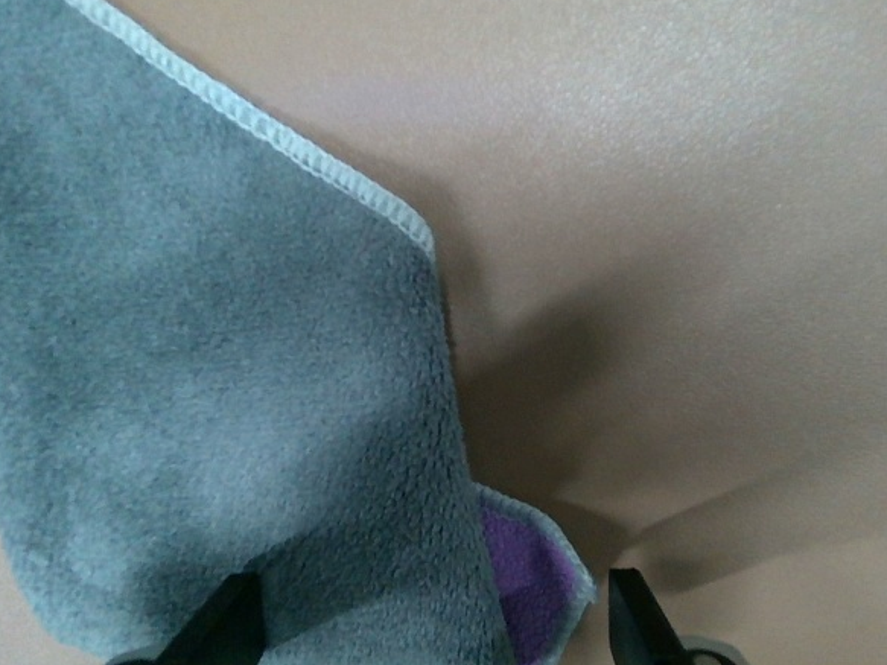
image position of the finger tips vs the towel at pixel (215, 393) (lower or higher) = lower
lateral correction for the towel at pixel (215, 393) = left
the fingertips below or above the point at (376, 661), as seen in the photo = above
